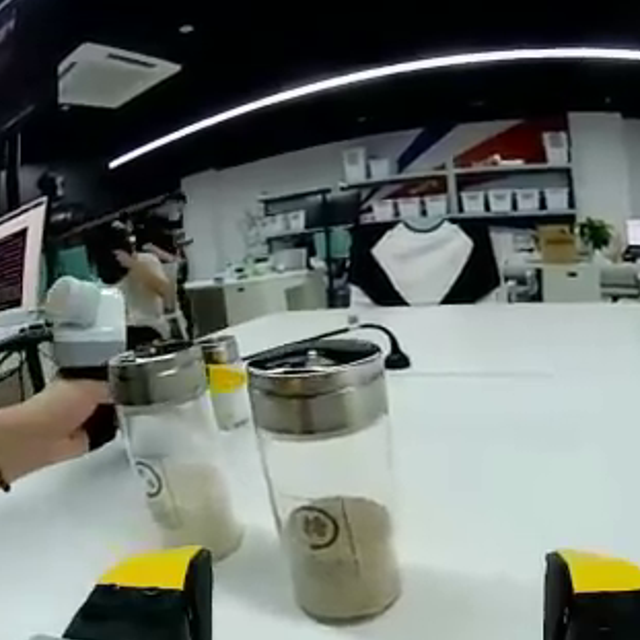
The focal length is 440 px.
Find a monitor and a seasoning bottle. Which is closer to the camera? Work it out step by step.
Monitor: at (23, 235), depth ≈ 61.4 cm
Seasoning bottle: at (315, 392), depth ≈ 14.4 cm
Depths: 14.4 < 61.4
Closer to the camera: seasoning bottle
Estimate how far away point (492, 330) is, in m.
0.78
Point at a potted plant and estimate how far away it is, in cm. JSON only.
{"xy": [595, 231], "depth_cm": 278.5}
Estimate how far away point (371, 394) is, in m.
0.15
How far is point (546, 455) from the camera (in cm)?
31.1
